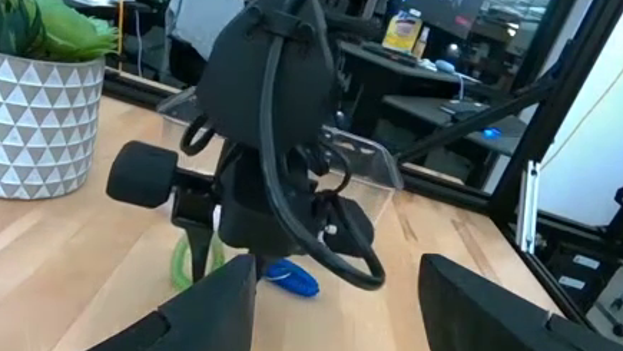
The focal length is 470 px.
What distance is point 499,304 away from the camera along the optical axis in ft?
0.254

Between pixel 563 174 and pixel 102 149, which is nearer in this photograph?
pixel 102 149

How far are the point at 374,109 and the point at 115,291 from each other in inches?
38.96

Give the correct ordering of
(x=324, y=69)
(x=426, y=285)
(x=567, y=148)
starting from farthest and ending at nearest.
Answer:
(x=567, y=148) → (x=324, y=69) → (x=426, y=285)

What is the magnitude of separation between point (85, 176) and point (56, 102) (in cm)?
9.6

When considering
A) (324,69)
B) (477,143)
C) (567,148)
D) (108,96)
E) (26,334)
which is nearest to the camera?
(324,69)

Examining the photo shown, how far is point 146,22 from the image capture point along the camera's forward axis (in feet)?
10.147

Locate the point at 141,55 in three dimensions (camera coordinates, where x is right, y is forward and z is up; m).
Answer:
(-1.090, 2.955, 0.765)

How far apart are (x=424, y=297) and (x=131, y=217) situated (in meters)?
0.381

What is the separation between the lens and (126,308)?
320 mm

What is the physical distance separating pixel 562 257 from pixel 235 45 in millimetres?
767

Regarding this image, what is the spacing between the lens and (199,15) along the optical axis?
2856 millimetres

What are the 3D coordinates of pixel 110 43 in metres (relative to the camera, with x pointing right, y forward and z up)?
(-0.181, 0.417, 0.119)

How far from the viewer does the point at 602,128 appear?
2.753m

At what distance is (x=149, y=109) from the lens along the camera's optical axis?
72.8cm

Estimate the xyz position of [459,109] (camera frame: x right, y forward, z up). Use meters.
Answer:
(0.404, 1.293, 0.180)

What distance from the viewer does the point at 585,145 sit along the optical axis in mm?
2781

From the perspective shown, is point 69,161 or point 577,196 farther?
point 577,196

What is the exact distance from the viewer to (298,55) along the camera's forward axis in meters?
0.231

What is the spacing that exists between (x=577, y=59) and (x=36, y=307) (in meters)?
0.737

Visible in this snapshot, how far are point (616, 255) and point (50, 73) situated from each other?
0.884m

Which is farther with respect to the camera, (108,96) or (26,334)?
(108,96)

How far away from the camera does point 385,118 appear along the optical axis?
125.2 cm
